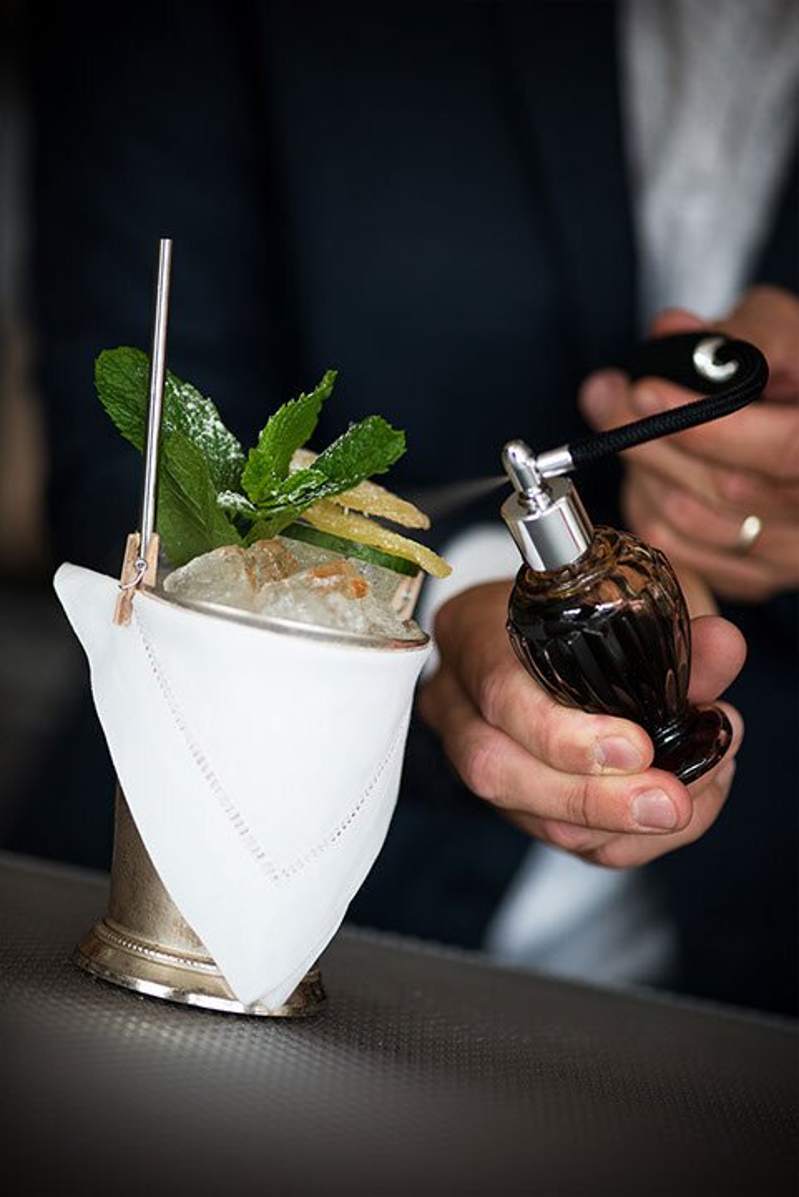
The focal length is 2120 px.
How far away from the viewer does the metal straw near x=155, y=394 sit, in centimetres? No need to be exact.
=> 58
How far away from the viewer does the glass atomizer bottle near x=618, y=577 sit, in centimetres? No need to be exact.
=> 59
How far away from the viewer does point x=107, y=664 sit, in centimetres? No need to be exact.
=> 60
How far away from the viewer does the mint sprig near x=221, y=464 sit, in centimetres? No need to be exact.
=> 62
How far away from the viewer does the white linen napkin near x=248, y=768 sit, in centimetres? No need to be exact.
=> 58
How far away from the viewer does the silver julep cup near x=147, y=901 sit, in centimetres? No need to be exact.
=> 61
